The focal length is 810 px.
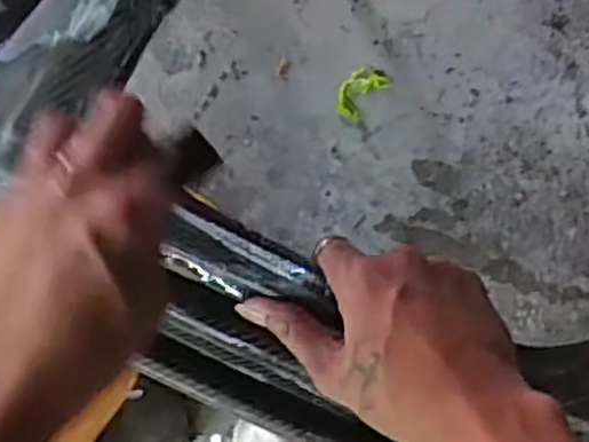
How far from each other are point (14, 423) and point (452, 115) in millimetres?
1013

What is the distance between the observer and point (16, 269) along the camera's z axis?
308 millimetres

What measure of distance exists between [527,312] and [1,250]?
96.0cm

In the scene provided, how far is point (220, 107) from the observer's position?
1280 millimetres

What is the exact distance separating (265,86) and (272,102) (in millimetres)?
27

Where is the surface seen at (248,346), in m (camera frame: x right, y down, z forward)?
(-0.024, 0.065, 0.427)

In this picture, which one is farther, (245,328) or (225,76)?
(225,76)

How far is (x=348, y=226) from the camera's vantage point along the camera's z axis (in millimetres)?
1220

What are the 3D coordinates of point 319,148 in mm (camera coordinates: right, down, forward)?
(39, -112, 1249)

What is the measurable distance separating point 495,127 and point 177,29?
1.698 feet

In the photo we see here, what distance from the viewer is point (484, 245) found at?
118.9 cm

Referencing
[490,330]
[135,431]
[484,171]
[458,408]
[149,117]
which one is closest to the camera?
[458,408]

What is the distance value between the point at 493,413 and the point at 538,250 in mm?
873

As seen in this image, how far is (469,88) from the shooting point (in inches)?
47.80

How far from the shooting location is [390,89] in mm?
1238

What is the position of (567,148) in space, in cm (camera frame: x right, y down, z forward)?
(40.1, -10.7, 118.0)

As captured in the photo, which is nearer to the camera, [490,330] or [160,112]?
[490,330]

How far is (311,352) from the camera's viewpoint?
0.395 m

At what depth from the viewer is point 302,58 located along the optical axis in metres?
1.263

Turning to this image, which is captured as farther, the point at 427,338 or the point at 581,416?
the point at 581,416

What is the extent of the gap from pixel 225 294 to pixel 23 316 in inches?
5.46

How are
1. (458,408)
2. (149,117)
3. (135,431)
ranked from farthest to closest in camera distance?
(149,117), (135,431), (458,408)

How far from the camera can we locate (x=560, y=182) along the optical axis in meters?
1.175
